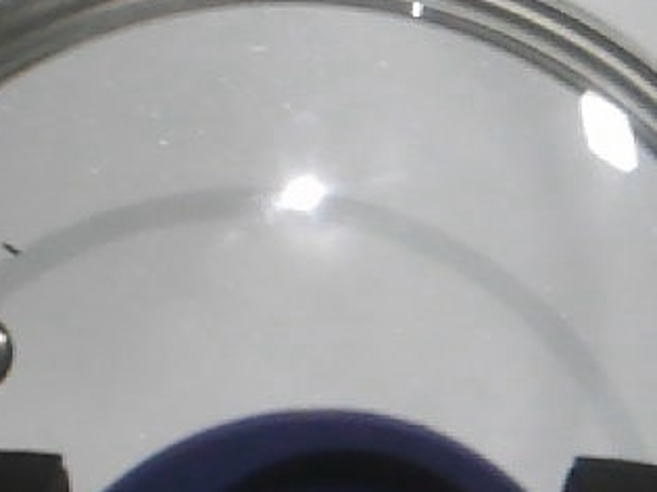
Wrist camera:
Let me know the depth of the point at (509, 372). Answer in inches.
8.1 inches

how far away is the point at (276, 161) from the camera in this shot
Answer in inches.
7.9 inches

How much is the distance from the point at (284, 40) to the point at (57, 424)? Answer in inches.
3.4 inches

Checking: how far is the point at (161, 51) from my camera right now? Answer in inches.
7.8 inches

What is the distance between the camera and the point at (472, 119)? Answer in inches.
8.0 inches

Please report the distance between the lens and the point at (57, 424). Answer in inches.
7.8 inches

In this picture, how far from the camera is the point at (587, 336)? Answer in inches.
8.2 inches

